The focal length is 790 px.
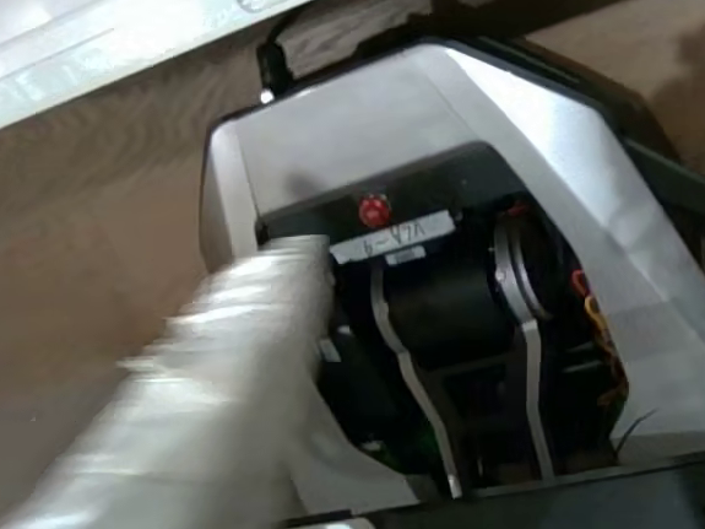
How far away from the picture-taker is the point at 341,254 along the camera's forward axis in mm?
780

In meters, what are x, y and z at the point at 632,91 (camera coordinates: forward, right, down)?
(0.822, 0.300, -0.187)

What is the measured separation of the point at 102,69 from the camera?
368 millimetres

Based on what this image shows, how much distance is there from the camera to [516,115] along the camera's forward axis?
0.64 m

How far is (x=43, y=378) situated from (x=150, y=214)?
42.2 centimetres

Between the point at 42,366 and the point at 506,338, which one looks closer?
the point at 506,338

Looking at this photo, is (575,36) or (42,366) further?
(42,366)

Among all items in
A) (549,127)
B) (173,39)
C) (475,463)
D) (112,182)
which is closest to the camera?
(173,39)

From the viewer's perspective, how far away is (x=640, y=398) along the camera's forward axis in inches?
27.66

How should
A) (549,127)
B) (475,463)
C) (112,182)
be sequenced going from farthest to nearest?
(112,182) → (475,463) → (549,127)

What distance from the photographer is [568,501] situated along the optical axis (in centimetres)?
38.2

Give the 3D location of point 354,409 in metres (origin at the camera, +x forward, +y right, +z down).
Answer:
(0.916, 0.006, 0.166)

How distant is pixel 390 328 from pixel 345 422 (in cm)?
16.5

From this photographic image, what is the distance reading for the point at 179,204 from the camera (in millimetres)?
1134

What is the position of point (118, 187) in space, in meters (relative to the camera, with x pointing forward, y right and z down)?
(1.159, -0.307, -0.102)

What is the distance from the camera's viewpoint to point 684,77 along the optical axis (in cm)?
79.0

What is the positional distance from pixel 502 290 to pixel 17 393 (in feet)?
3.30

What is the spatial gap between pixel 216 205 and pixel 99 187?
42.2 cm

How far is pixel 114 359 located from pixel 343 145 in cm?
74.4

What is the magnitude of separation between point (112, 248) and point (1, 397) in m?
0.45

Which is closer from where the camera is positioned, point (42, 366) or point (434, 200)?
point (434, 200)

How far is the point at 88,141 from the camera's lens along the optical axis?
114.4 centimetres

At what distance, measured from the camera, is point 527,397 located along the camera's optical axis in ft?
2.59
